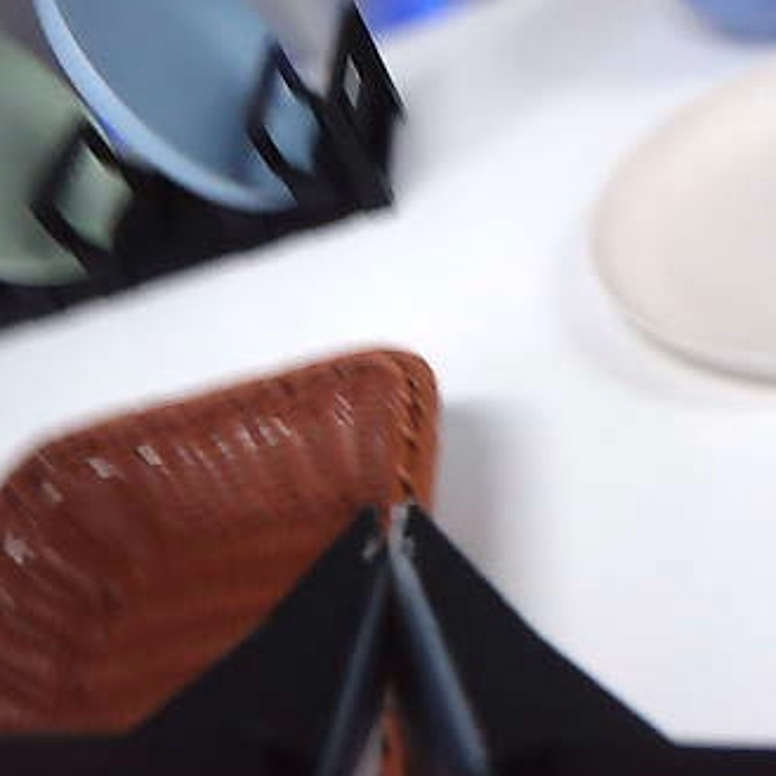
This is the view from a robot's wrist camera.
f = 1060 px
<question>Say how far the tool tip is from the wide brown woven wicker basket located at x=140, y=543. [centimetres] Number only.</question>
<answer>35.6</answer>
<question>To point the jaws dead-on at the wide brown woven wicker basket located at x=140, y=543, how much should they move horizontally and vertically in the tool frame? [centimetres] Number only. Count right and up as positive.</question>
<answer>(-10.8, -17.9)</answer>
